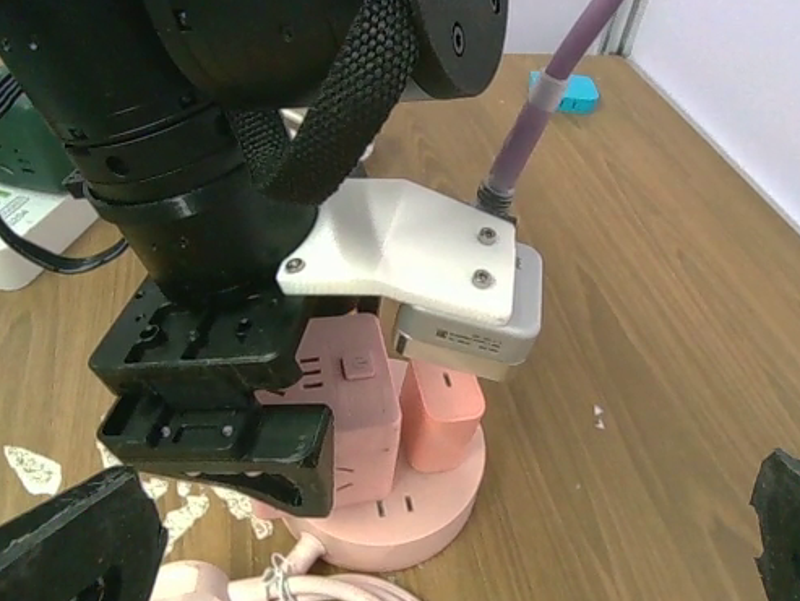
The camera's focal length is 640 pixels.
<question>So is the white power strip left of the fingers, or right of them?</question>
<answer>left</answer>
<question>How far forward of the tool tip is the white power strip, along the tool axis?</question>
<answer>approximately 0.284 m</answer>
